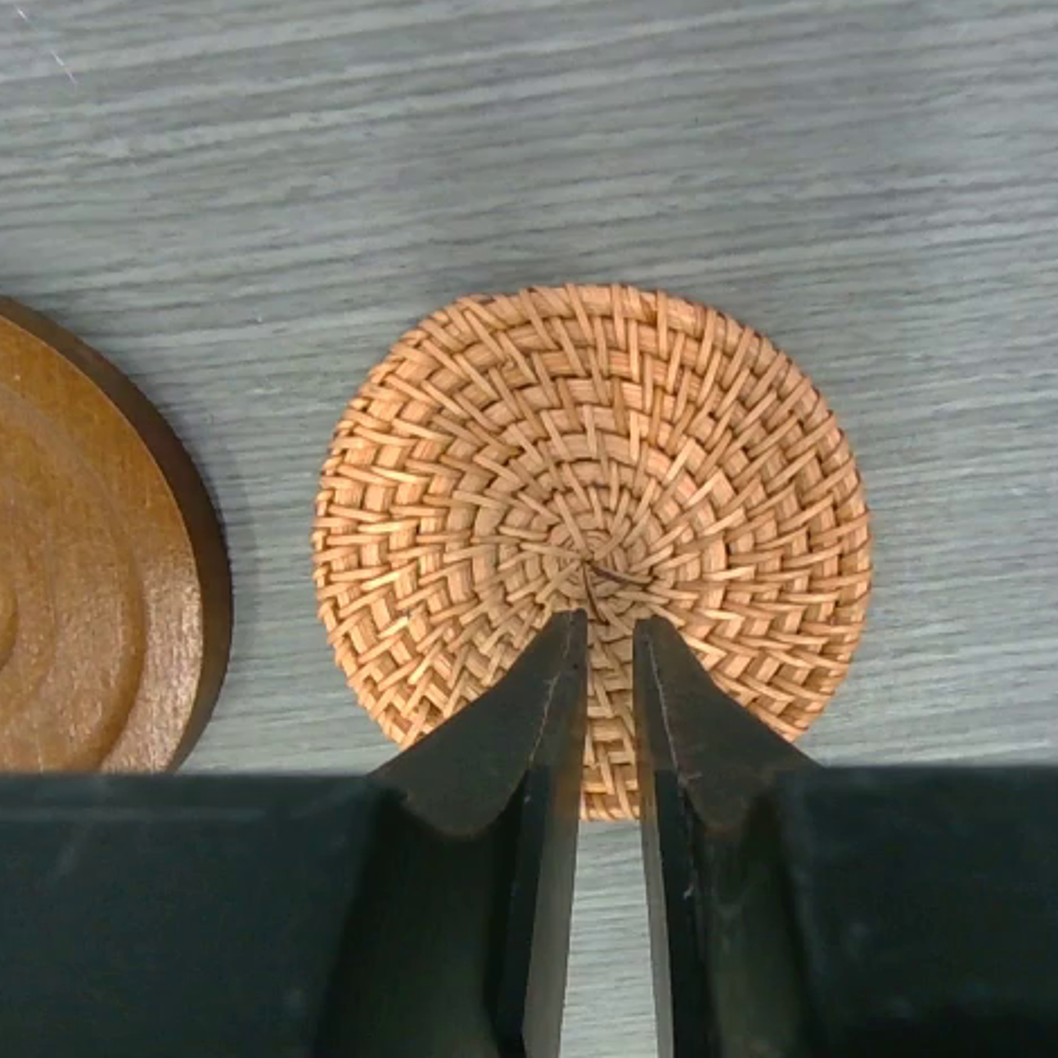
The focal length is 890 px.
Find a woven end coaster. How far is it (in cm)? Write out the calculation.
Pixel: (611, 451)
Opposite edges: (334, 441), (857, 643)
Span in pixels = √((857 - 334)² + (643 - 441)²) = 561 px
Actual span ≈ 9.7 cm
Depth = focal length × actual span / span in pixels = 890 × 9.7 / 561 = 15.4 cm
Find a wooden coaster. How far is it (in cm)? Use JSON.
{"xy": [70, 561], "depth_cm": 15.3}
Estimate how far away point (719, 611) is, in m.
0.155
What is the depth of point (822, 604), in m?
0.154
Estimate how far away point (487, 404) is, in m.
0.150
